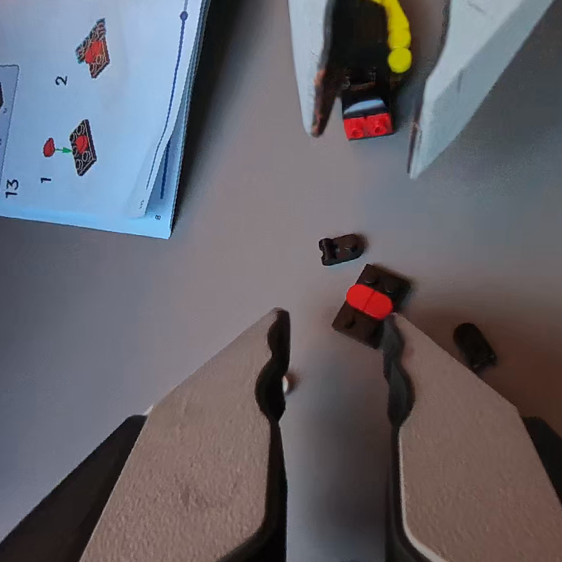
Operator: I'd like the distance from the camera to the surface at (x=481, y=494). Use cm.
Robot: Looks like 7.0 cm.
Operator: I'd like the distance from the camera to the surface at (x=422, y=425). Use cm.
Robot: Looks like 8.6 cm.
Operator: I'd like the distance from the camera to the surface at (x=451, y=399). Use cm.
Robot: Looks like 9.2 cm.
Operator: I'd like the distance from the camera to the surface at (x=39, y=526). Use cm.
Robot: Looks like 7.3 cm.
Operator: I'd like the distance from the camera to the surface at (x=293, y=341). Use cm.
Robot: Looks like 16.7 cm.
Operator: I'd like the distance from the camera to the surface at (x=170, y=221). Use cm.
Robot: Looks like 19.9 cm.
